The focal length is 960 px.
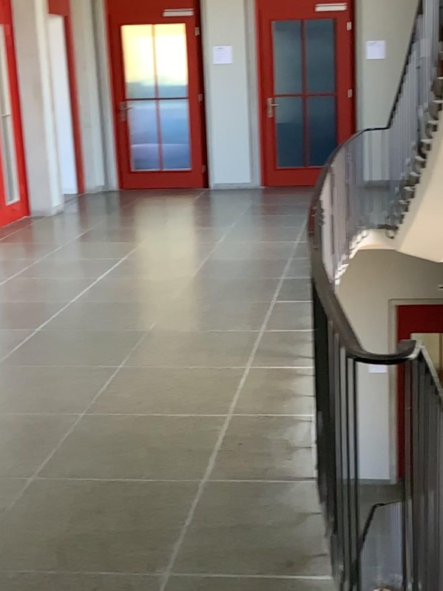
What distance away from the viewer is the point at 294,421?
14.0 feet

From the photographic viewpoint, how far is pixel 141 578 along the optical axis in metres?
3.07

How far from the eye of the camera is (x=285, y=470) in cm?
380

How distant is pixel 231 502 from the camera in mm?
3552

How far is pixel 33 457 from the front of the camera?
13.1 ft
